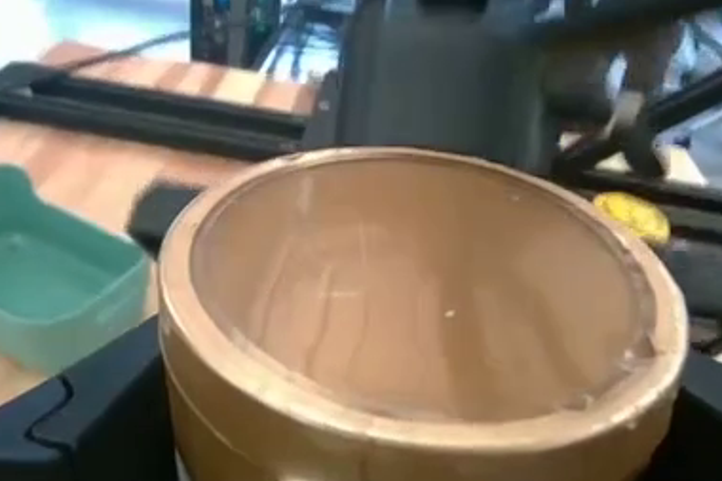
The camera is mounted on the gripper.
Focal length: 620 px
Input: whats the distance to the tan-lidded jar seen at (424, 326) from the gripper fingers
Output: Around 0.015 metres to the tan-lidded jar seen at (424, 326).
